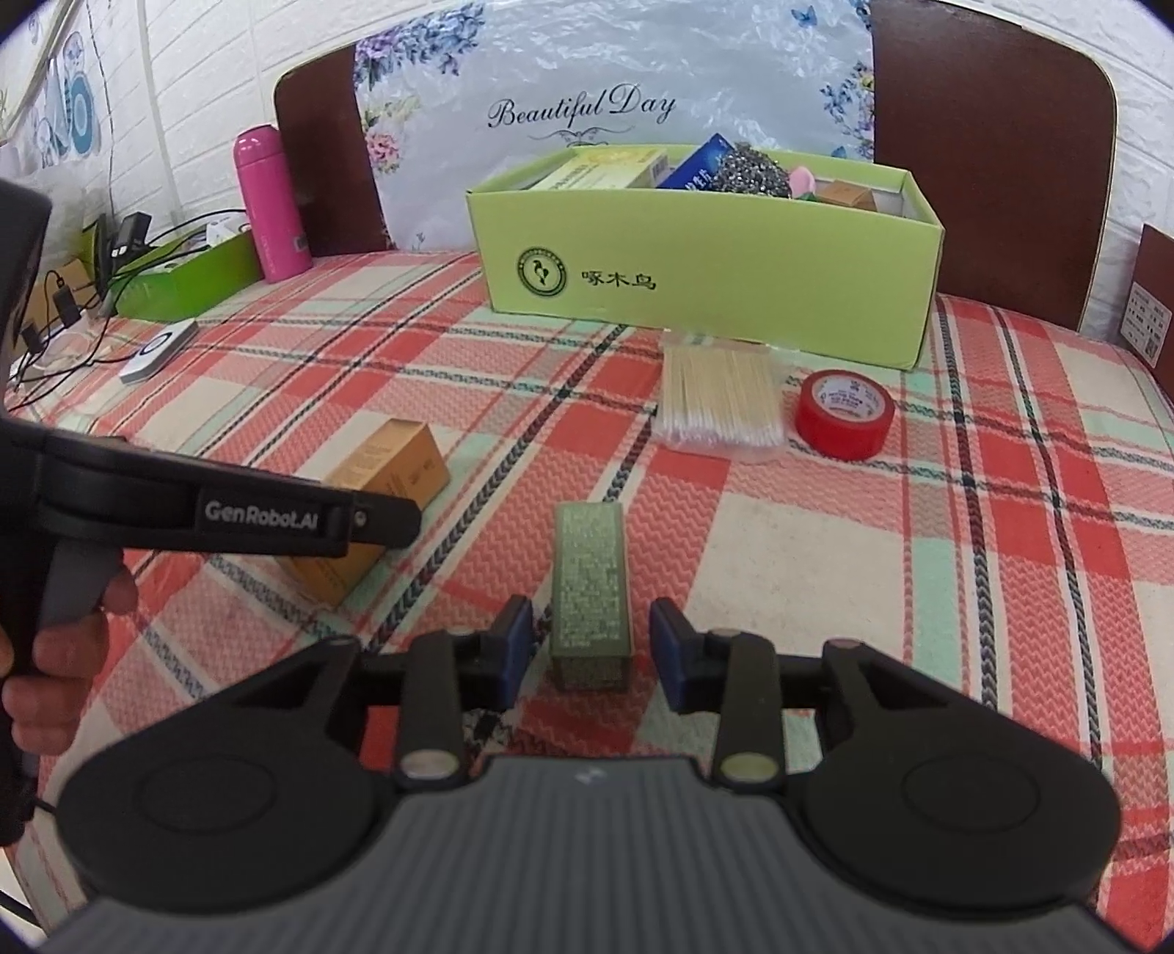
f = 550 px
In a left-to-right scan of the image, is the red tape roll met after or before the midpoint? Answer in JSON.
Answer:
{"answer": "after"}
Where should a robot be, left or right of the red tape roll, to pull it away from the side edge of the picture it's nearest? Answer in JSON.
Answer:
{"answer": "left"}
